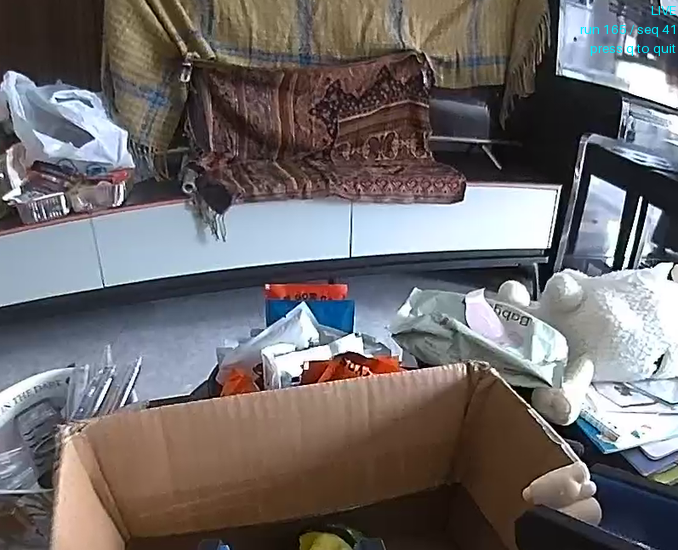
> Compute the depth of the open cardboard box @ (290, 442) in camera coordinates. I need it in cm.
25.9
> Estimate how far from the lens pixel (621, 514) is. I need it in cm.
12.0
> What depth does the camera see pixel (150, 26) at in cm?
121.4
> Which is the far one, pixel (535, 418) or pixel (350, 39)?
pixel (350, 39)
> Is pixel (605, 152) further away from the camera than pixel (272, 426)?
Yes.
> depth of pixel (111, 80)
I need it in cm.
125.0
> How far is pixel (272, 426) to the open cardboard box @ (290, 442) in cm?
1.3
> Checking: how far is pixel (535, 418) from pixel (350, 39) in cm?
136.7
